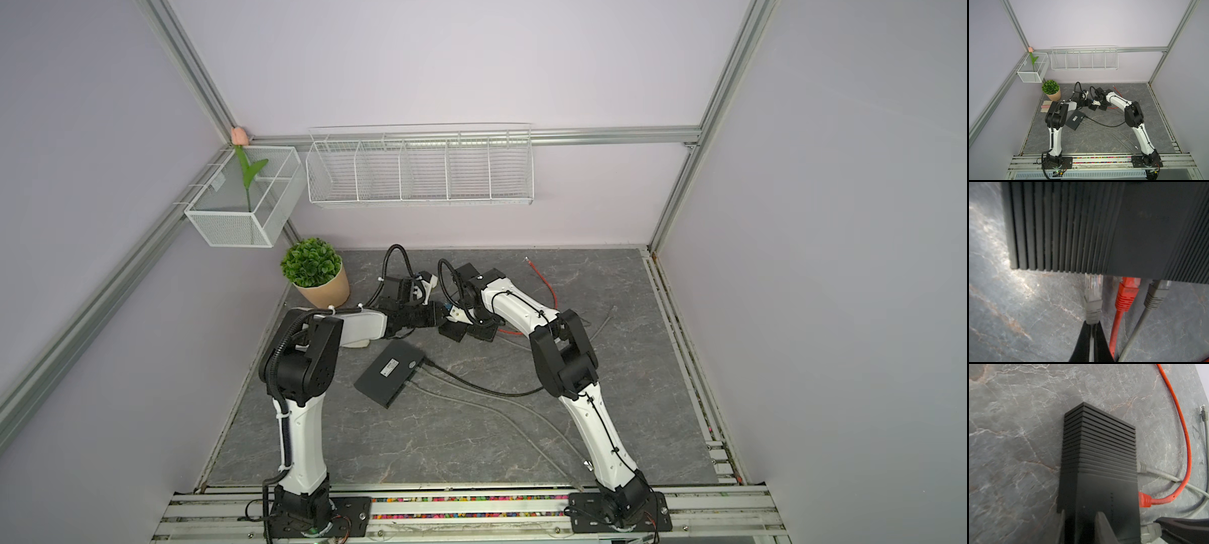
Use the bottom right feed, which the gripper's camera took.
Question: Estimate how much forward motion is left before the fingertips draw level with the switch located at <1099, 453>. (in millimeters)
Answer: 33 millimeters

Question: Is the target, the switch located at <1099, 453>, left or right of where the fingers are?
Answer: right

